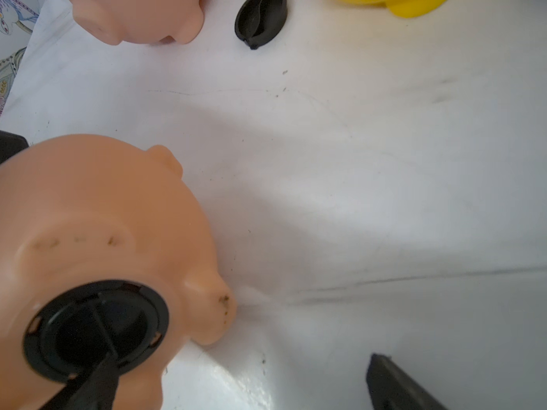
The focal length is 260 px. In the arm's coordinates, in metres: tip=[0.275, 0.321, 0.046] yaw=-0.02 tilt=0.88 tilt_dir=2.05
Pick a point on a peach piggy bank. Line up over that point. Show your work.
Peach piggy bank: pixel (140, 22)
Where the gripper would land: (277, 358)
Error right in the image ~ -0.072 m
Error up in the image ~ 0.192 m
Image right, in the arm's axes = (cos(yaw), sin(yaw)) = (cos(-0.02), sin(-0.02)) = (1.000, -0.020)
Image up, in the arm's axes = (-sin(yaw), cos(yaw)) = (0.020, 1.000)
Move = error right * image right + error up * image up = -0.072 * (1.000, -0.020) + 0.192 * (0.020, 1.000) = (-0.068, 0.193) m
Goal = tip + move = (0.275, 0.321) + (-0.068, 0.193) = (0.207, 0.514) m
Distance to move = sqrt((-0.068)**2 + 0.193**2) = 0.205 m
Lined up to begin with (within 0.02 m)? 0.205 >= 0.02, so no
